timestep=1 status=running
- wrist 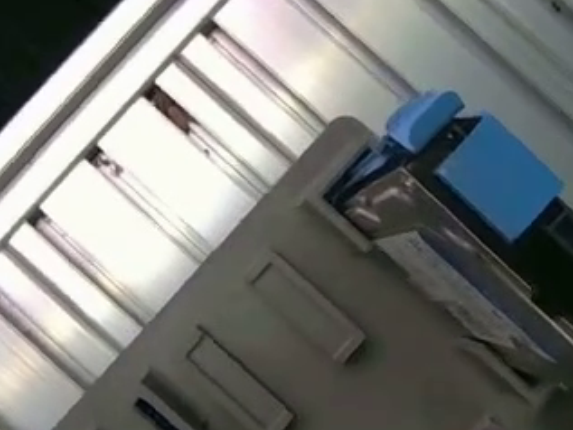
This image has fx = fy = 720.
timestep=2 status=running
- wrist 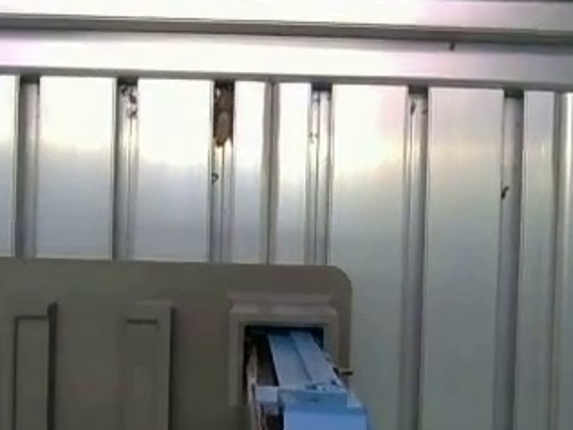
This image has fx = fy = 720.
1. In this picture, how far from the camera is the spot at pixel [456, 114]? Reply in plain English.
The distance between the lens and the spot at pixel [456, 114] is 12 inches.
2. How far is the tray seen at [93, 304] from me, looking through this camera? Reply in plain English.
The camera is separated from the tray seen at [93, 304] by 11 inches.
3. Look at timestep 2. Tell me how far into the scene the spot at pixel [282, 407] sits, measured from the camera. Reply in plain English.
Measured from the camera, the spot at pixel [282, 407] is 6 inches away.
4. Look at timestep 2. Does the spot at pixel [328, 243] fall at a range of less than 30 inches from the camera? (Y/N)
Y
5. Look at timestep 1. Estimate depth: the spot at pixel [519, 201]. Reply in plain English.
Looking through the camera, the spot at pixel [519, 201] is about 7 inches away.
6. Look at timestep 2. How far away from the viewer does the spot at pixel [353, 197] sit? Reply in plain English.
The depth of the spot at pixel [353, 197] is 12 inches.
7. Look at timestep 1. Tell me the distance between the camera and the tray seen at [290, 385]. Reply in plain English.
From where the picture was taken, the tray seen at [290, 385] is about 13 inches away.
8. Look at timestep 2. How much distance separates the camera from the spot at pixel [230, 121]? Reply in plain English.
Measured from the camera, the spot at pixel [230, 121] is 12 inches away.
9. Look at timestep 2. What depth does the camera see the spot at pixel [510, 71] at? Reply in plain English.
The picture puts the spot at pixel [510, 71] at a depth of 12 inches.
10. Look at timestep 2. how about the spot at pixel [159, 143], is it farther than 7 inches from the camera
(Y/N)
Y
